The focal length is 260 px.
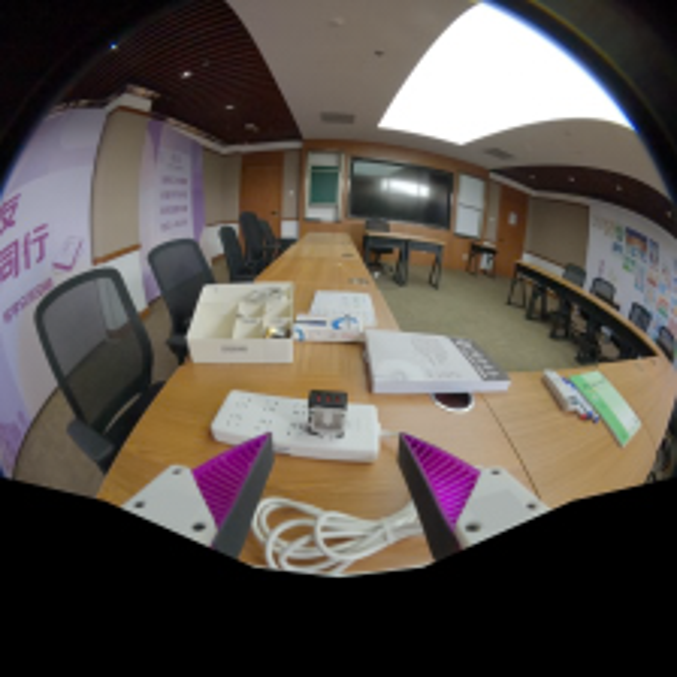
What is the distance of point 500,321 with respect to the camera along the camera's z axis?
2858 millimetres

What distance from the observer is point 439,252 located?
3.61 m

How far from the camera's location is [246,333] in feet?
1.64

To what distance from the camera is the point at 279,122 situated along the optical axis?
120.99 inches

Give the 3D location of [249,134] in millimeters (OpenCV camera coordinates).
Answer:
(-1629, -3690, 3507)

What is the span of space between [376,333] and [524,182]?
6789mm

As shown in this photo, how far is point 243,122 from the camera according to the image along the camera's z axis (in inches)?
111.68

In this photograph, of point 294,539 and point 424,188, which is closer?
point 294,539

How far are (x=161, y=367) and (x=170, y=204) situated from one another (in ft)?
8.11

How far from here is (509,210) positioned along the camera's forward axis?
493.6 centimetres

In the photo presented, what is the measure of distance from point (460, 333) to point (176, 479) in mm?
2710

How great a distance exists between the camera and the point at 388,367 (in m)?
0.47

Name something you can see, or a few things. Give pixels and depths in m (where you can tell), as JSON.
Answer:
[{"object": "white charger", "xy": [327, 406], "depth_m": 0.289}, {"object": "open white box", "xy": [243, 324], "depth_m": 0.502}, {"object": "green booklet", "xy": [612, 403]}, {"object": "bright ceiling light", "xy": [500, 77]}, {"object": "dark screen", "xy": [403, 197], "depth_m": 4.781}, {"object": "wooden tabletop", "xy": [515, 424], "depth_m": 0.362}]

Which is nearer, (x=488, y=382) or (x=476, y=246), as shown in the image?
(x=488, y=382)

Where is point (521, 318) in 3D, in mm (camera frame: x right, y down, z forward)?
(2580, -263, 3085)

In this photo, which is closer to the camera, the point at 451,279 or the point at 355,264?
the point at 355,264

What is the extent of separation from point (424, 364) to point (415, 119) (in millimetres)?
3856

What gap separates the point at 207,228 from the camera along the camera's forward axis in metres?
4.02
